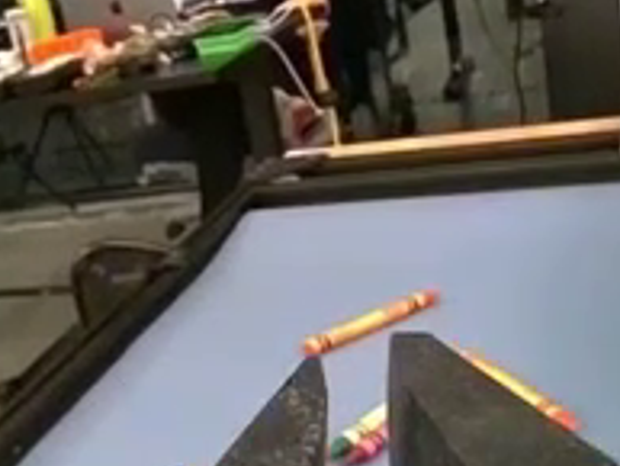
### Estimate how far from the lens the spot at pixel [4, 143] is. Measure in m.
4.149 metres.

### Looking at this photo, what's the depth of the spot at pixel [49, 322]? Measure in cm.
297.4 centimetres.

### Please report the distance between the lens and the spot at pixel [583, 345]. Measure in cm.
52.3 centimetres.

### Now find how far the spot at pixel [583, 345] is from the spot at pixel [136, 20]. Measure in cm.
213.3 centimetres.

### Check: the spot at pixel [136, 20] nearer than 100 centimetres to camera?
No.

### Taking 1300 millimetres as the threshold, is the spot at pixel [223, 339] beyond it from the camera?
No.

